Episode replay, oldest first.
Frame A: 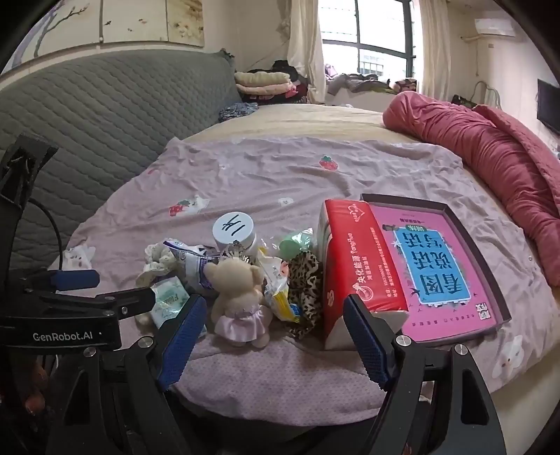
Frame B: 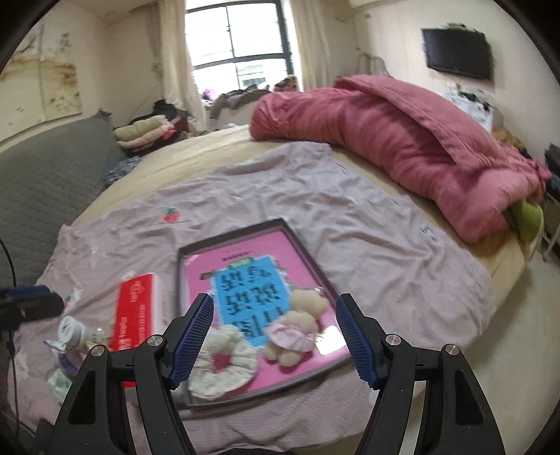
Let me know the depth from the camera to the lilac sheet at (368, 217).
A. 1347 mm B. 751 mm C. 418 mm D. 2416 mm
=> C.
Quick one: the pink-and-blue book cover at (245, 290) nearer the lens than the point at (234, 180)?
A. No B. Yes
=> B.
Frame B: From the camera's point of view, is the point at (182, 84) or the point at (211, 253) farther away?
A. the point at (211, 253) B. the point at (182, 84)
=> B.
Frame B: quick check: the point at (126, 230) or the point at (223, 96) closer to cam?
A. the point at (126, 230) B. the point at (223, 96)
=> A.
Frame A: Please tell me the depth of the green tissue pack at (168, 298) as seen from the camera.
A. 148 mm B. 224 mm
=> B.
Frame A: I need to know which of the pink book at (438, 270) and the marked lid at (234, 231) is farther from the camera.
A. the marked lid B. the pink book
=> B.
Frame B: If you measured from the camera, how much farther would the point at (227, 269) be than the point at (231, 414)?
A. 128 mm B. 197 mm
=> B.
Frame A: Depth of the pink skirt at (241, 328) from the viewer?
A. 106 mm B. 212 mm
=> B.
